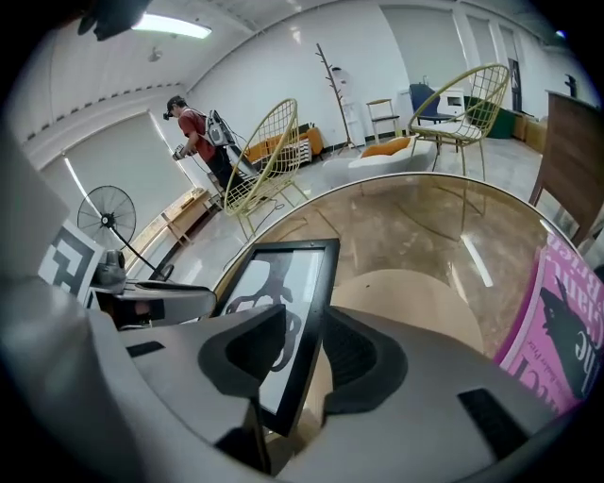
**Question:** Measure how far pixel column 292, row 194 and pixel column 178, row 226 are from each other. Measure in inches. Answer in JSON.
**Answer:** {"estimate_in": 68.0}

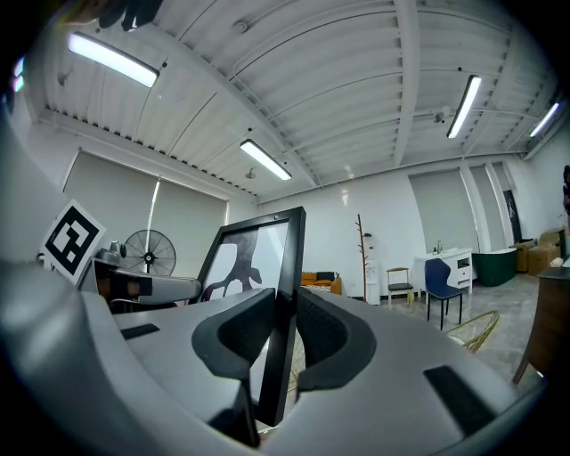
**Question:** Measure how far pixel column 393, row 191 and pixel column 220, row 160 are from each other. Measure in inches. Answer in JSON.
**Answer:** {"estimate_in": 145.2}

